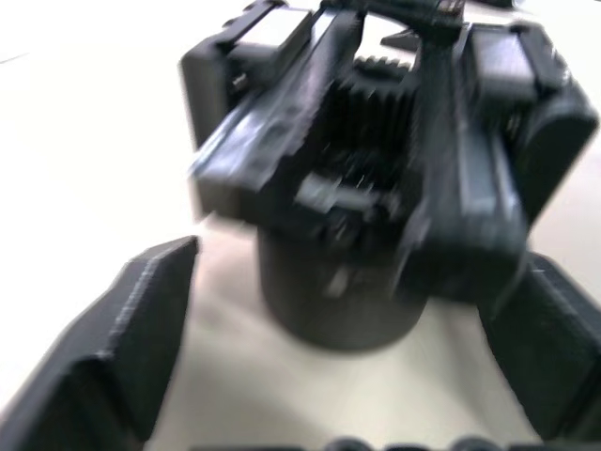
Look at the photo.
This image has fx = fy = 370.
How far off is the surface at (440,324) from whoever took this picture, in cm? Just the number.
10.0
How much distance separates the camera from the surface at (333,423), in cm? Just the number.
8.1
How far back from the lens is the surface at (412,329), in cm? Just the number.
9.9
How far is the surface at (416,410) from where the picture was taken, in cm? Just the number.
8.4
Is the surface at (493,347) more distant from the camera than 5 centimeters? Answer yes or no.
yes
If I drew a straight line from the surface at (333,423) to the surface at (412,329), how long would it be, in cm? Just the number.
3.3
